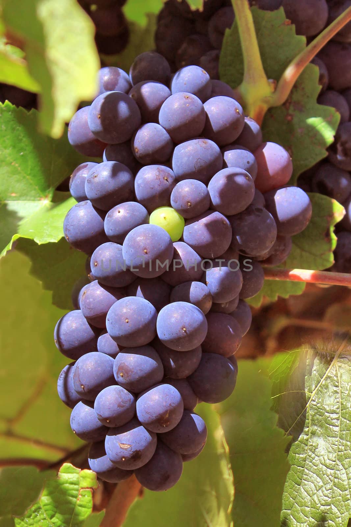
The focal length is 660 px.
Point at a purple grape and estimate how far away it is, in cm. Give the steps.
Pixel: (148, 251)
Endpoints: (148, 225), (148, 277)
Apparent span = 277 − 225 = 52 px
True span ≈ 1.7 cm
Distance = focal length × true span / apparent span = 660 × 1.7 / 52 = 21.6 cm
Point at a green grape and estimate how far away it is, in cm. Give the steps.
Pixel: (168, 221)
Endpoints: (155, 209), (182, 233)
Apparent span = √((182 − 155)² + (233 − 209)²) = 36 px
True span ≈ 1.2 cm
Distance = focal length × true span / apparent span = 660 × 1.2 / 36 = 22.0 cm
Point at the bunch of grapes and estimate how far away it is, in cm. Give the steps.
Pixel: (165, 260)
Endpoints: (140, 482), (193, 67)
Apparent span = √((193 − 140)² + (482 − 67)²) = 418 px
True span ≈ 14.1 cm
Distance = focal length × true span / apparent span = 660 × 14.1 / 418 = 22.3 cm
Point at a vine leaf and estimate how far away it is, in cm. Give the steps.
Pixel: (301, 100)
Endpoints: (252, 7), (317, 160)
Apparent span = √((317 − 252)² + (160 − 7)²) = 166 px
True span ≈ 6.7 cm
Distance = focal length × true span / apparent span = 660 × 6.7 / 166 = 26.6 cm
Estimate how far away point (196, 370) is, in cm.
22.3
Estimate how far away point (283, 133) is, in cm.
26.9
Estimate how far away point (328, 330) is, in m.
0.29
